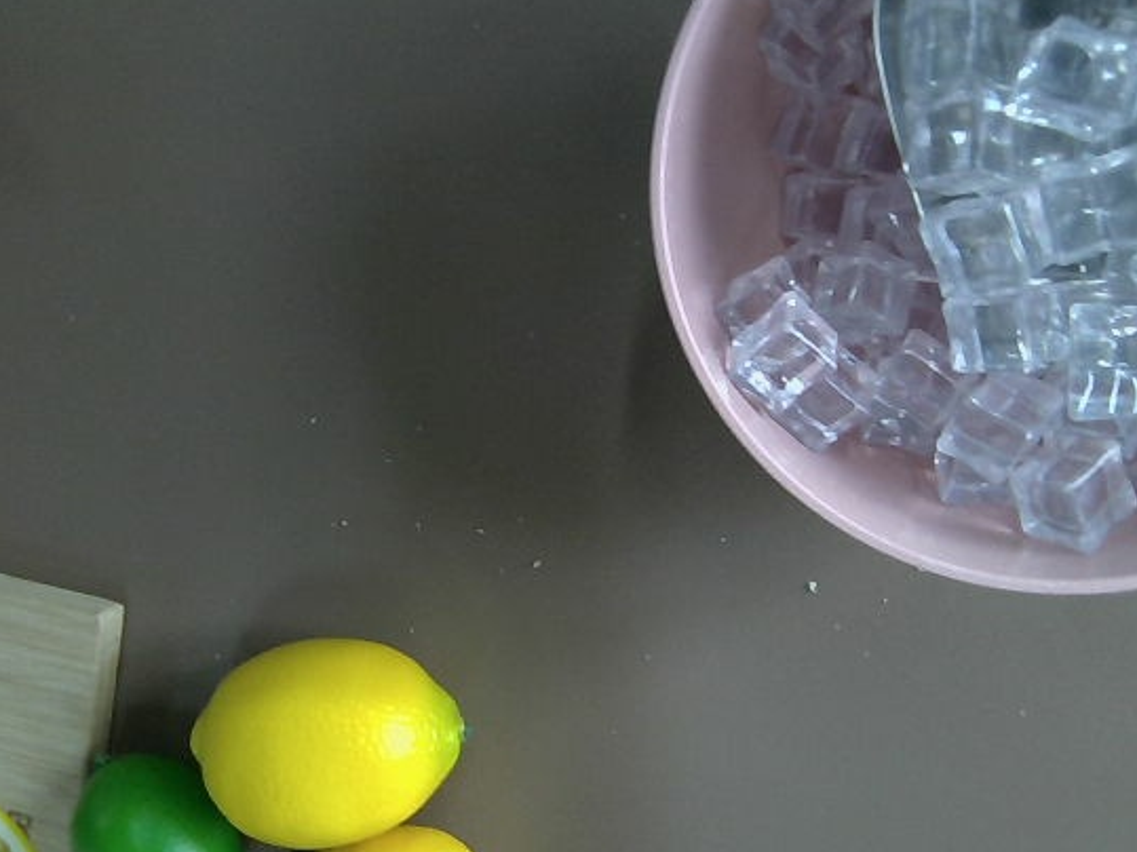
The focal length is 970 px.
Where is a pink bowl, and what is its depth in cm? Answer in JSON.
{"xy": [716, 176], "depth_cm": 29.0}
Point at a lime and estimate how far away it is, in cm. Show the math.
Pixel: (157, 850)
Edge pixels: (72, 837), (239, 837)
Size in the image = 239 - 72 = 167 px
True size ~ 5.6 cm
Distance from the camera = focal length * true size / size in the image = 970 * 5.6 / 167 = 32.5 cm
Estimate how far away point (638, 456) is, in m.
0.348
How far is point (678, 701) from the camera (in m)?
0.355
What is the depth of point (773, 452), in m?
0.253
